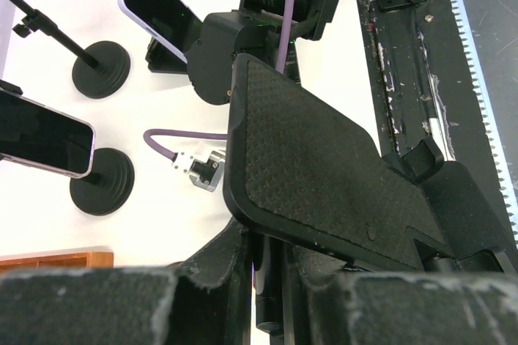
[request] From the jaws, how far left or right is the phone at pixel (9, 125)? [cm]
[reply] Probably 27.2 centimeters left.
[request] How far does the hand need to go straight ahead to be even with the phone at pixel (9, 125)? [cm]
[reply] Close to 16.6 centimeters.
